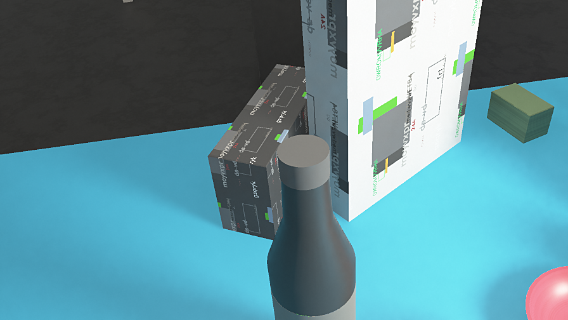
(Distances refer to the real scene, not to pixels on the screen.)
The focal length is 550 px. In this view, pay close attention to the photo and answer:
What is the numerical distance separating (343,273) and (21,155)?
1.775ft

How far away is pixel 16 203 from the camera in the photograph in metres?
0.65

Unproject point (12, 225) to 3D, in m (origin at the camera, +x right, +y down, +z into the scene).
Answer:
(-0.306, 0.074, 0.624)

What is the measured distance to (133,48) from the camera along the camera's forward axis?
2603 millimetres

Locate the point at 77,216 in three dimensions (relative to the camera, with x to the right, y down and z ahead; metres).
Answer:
(-0.234, 0.064, 0.627)

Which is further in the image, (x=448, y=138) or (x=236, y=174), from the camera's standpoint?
(x=448, y=138)

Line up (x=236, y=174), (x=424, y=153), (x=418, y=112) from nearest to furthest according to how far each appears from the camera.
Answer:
(x=236, y=174) → (x=418, y=112) → (x=424, y=153)

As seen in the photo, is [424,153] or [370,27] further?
[424,153]

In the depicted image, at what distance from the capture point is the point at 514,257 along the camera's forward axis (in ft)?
1.75

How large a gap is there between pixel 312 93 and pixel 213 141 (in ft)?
0.75

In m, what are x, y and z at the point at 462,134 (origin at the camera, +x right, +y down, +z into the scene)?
(0.222, -0.031, 0.686)

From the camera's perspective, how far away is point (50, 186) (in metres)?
0.67

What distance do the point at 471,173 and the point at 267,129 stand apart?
0.25 m

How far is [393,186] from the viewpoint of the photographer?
61.4 cm

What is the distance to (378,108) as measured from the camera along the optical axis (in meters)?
0.53

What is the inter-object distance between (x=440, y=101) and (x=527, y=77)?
1745 millimetres

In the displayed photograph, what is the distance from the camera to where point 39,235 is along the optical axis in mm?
608

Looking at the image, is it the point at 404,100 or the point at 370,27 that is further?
the point at 404,100

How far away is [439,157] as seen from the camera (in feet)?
2.15

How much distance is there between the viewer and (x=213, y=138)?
0.72 m

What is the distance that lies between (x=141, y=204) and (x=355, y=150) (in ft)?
0.86

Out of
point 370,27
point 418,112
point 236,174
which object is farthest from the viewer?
point 418,112

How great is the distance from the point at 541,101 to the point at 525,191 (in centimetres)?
12.5
